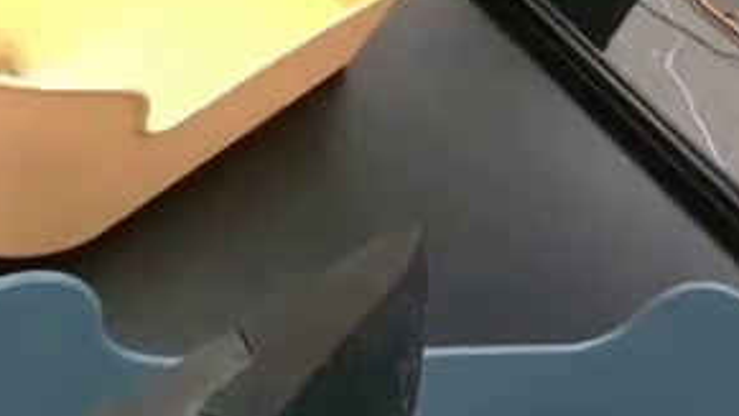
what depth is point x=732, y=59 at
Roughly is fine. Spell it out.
Two thousand three hundred ninety-two millimetres.
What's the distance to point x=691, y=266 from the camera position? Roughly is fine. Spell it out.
Four hundred seventy-five millimetres.
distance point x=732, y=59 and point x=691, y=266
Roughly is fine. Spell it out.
Two thousand one hundred eighty-seven millimetres.
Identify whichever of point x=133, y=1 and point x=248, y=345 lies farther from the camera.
Point x=133, y=1.
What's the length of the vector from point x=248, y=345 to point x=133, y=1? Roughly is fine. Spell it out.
Four hundred seven millimetres.
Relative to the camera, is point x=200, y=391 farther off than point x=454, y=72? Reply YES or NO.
NO.
